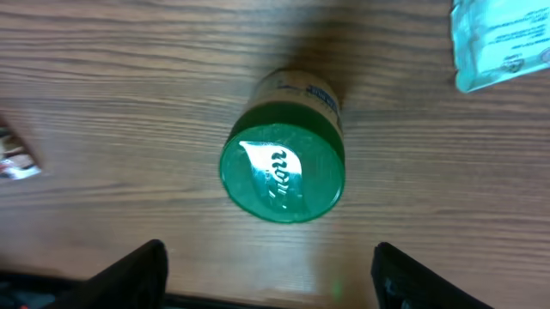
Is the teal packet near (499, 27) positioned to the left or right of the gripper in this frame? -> right
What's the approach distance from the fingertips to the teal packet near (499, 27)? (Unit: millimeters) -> about 92 millimeters
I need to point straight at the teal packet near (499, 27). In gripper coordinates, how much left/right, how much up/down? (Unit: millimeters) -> right 122 millimeters and up 71 millimeters
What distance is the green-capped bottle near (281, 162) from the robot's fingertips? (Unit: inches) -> about 2.1 inches
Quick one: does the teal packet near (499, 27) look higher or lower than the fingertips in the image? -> higher
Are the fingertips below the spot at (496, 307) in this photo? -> no
